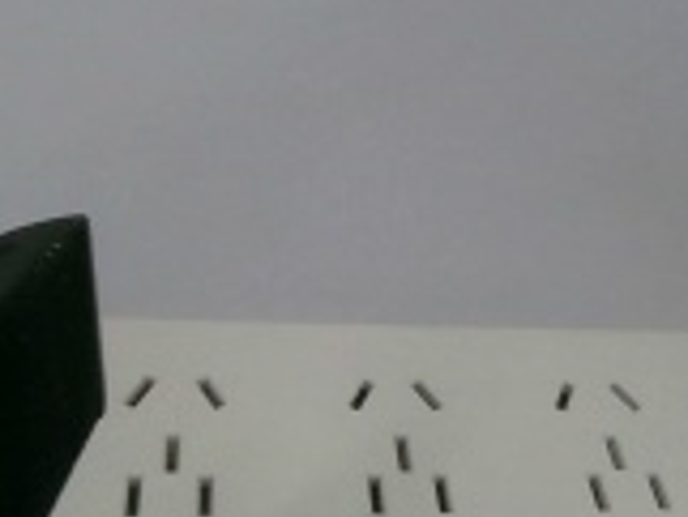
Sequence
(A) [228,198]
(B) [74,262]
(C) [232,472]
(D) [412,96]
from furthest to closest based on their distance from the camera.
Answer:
(D) [412,96], (A) [228,198], (C) [232,472], (B) [74,262]

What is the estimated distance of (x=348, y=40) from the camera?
0.343m

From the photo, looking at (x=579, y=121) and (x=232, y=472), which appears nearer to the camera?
(x=232, y=472)

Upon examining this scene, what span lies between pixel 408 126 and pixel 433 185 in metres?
0.031

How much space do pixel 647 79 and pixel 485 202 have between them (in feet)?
0.377

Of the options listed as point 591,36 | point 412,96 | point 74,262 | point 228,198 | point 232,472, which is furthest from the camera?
point 591,36

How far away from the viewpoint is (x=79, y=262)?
10.4cm

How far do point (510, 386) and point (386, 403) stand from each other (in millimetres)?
28

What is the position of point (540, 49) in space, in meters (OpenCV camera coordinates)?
(0.077, -0.082, 0.358)

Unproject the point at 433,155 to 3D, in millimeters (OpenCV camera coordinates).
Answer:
(29, -33, 296)

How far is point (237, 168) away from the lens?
0.278m

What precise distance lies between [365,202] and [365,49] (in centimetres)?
8.9

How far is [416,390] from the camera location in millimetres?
193

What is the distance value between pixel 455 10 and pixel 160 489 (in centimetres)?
26.0

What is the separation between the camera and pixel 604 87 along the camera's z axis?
0.343 m

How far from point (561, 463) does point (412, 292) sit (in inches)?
3.00

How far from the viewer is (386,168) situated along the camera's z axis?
0.288m

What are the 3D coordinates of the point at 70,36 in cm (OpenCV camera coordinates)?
(-9.4, -7.7, 31.7)

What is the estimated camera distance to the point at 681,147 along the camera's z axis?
12.64 inches

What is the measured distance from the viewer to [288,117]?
0.301m

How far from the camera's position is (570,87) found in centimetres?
34.0

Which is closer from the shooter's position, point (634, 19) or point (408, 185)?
point (408, 185)
